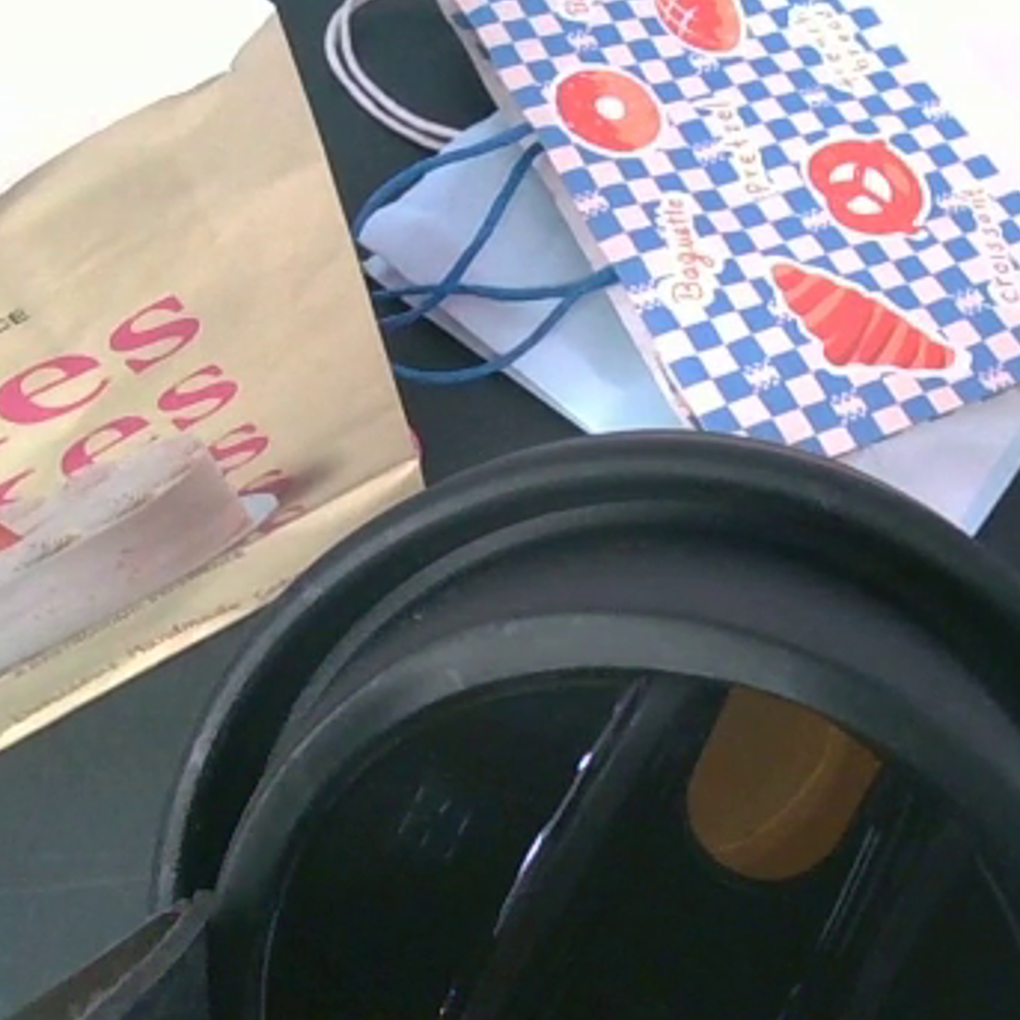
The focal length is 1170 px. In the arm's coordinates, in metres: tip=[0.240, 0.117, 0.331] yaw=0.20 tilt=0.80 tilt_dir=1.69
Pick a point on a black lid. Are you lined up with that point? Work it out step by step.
Black lid: at (664, 950)
Going straight down, the gripper lands at: (655, 967)
Error right in the picture ≈ 0.000 m
Error up in the picture ≈ 0.001 m
Picture right, in the arm's axes = (cos(yaw), sin(yaw)) = (cos(0.20), sin(0.20)) = (0.980, 0.199)
Picture up, in the arm's axes = (-sin(yaw), cos(yaw)) = (-0.199, 0.980)
Move = error right × picture right + error up × picture up = 0.000 × (0.980, 0.199) + 0.001 × (-0.199, 0.980) = (0.000, 0.001) m
Goal = tip + move = (0.240, 0.117) + (0.000, 0.001) = (0.240, 0.118) m
Distance to move = √(0.000² + 0.001²) = 0.001 m
Lined up (within 0.02 m)? 0.001 < 0.02, so yes
